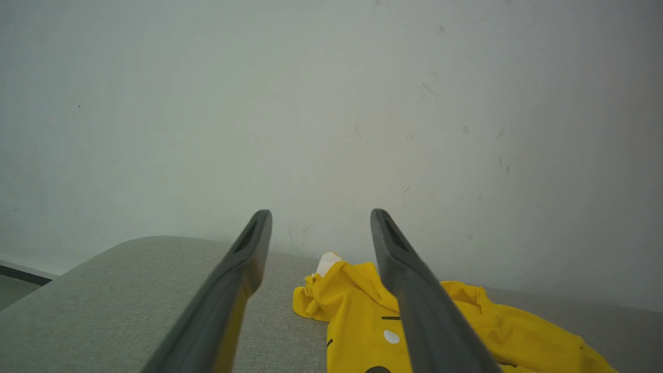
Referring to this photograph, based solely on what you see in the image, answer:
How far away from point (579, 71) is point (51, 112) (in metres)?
1.099

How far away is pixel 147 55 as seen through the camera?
0.505m

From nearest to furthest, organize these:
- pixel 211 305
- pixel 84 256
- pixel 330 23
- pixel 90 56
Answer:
pixel 211 305
pixel 330 23
pixel 90 56
pixel 84 256

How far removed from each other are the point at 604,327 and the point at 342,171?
48.2 cm

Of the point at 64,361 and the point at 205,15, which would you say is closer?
the point at 64,361

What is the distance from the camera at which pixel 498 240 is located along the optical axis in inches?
20.53

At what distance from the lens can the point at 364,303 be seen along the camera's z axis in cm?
30.6

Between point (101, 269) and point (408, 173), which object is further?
point (408, 173)

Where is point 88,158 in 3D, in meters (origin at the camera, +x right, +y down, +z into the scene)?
(-0.573, -0.056, 0.585)

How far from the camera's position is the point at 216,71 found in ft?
1.639

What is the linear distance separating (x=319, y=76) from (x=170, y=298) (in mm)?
422

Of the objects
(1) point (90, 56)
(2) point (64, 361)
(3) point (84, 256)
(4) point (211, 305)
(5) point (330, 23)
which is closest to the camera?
(4) point (211, 305)

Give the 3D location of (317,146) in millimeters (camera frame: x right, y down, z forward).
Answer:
(-26, -70, 518)

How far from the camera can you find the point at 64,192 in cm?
61.9

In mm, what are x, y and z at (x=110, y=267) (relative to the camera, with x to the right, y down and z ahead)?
(-328, 127, 370)

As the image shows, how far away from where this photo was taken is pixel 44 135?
580mm

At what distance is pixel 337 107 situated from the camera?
0.492 m

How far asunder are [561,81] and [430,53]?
0.237m

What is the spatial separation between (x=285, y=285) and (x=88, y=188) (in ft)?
1.962

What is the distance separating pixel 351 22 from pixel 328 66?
8.5 cm

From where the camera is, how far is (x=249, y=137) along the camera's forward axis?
20.84 inches

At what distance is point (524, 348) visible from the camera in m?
0.243
